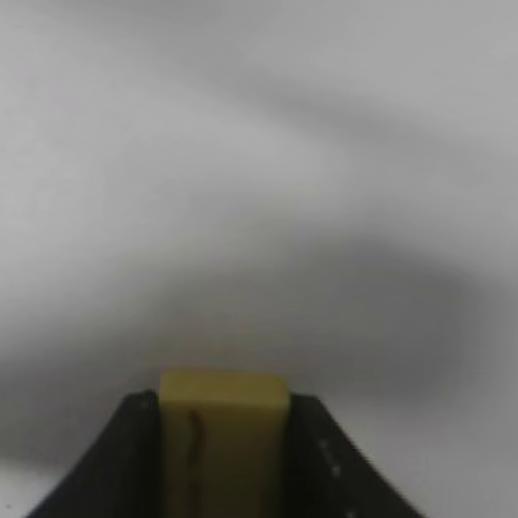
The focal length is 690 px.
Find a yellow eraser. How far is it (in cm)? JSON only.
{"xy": [220, 477], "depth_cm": 10.7}
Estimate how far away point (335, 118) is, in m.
0.110
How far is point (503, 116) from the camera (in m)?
0.111
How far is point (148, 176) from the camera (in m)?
0.111
